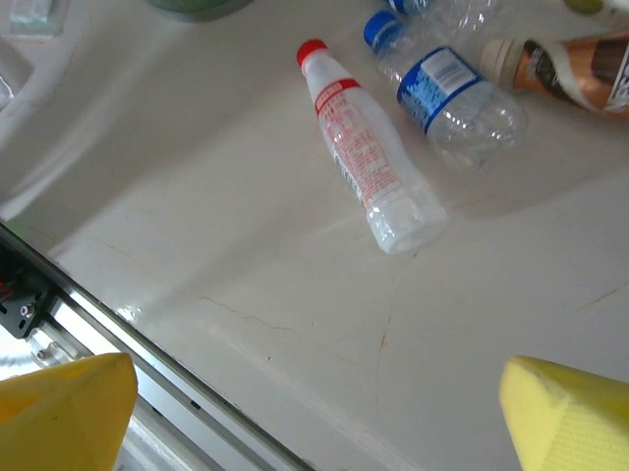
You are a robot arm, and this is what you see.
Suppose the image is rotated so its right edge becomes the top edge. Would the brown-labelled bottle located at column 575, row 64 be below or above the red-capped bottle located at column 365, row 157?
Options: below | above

above

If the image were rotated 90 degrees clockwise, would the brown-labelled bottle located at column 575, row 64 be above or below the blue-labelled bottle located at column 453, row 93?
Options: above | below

below

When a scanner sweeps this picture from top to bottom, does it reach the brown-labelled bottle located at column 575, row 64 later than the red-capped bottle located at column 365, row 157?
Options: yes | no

no

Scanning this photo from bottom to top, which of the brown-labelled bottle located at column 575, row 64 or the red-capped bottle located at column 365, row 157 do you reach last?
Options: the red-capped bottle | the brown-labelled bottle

the brown-labelled bottle

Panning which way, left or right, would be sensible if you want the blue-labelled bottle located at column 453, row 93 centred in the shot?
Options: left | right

right

